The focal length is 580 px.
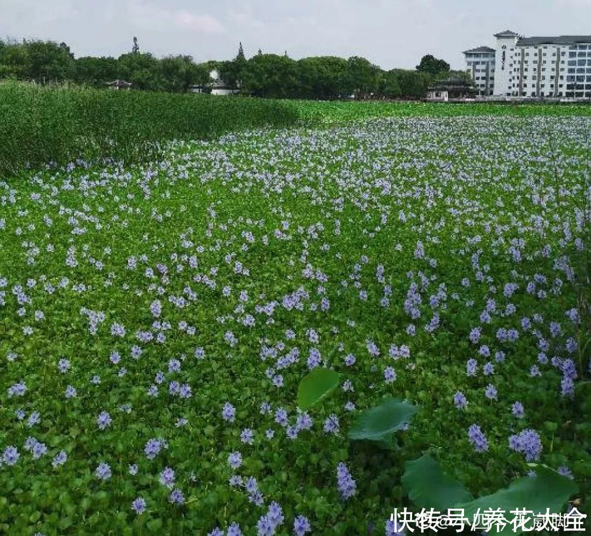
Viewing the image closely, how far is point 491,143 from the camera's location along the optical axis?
1728 cm

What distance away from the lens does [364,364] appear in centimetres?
454

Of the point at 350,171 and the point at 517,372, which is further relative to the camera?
the point at 350,171

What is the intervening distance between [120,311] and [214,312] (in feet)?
3.04

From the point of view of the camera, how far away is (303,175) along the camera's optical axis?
39.2 feet

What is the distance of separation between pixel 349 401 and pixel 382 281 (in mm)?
2259

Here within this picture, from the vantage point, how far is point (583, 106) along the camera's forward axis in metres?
45.1

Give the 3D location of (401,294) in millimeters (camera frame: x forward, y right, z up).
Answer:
(5895, 1082, -271)

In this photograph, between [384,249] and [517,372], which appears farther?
[384,249]

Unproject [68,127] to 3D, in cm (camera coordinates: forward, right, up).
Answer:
(1249, -491, 304)

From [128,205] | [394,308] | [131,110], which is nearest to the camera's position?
[394,308]

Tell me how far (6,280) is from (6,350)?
1.56 metres

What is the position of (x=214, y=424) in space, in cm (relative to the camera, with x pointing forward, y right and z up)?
(397, -56, -108)

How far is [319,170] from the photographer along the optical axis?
12289 millimetres

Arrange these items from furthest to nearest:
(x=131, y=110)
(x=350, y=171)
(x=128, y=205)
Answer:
(x=131, y=110), (x=350, y=171), (x=128, y=205)

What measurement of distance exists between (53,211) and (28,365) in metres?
4.71

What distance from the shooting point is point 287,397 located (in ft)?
14.0

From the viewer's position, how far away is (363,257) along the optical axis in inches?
262

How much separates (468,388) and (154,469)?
2269mm

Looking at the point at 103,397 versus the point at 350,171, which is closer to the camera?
the point at 103,397

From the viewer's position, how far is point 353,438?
343 centimetres

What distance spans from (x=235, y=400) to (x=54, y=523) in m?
1.49

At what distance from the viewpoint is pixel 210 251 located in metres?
7.20
